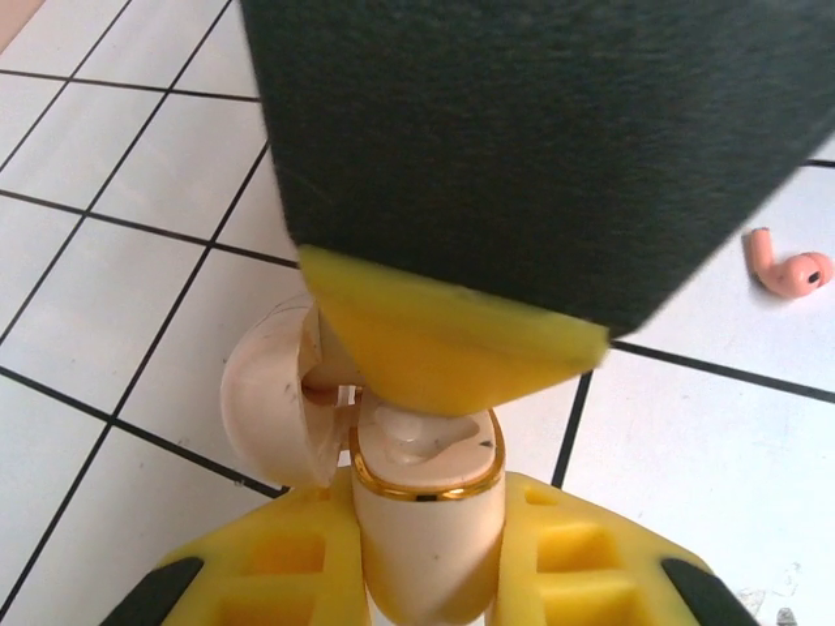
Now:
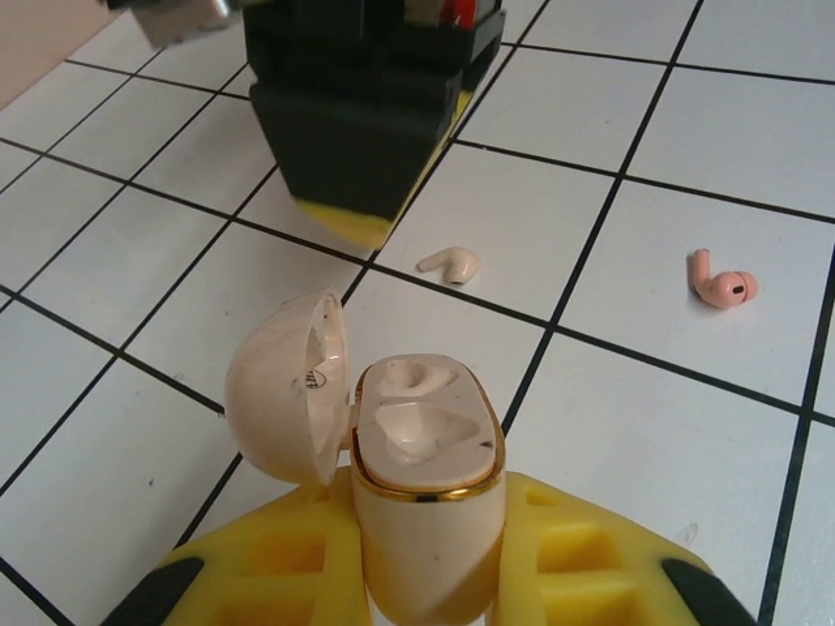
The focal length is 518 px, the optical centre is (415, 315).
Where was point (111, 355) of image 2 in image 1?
[104, 423]
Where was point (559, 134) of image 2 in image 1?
hidden
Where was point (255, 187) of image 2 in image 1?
[231, 201]
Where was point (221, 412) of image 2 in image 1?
[237, 480]
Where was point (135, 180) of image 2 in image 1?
[94, 209]
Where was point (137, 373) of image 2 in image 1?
[137, 442]
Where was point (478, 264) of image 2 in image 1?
hidden
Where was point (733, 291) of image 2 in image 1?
[809, 280]
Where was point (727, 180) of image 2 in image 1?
hidden
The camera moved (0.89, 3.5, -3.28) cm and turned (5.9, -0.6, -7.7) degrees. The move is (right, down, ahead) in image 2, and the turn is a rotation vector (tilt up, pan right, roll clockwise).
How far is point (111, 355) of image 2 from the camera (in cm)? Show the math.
Same point in image 1: (104, 423)
Lens distortion: small
Without the rotation = (104, 423) rotated by (-5.9, 0.6, 7.7) degrees = (89, 435)
Disparity in y = 435 - 355 = 80 px
Pixels from centre = 435 - 315 = 120 px
Depth = (focal length · move down - pixels from centre · move ahead) / disparity = (518 · 3.5 - 120 · (-3.28)) / 80 = (1813 - (-393.6)) / 80 = 2206.6 / 80 = 27.6 cm
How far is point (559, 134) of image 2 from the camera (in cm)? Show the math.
Same point in image 1: hidden, so can't triangulate
Depth ≈ 29.7 cm
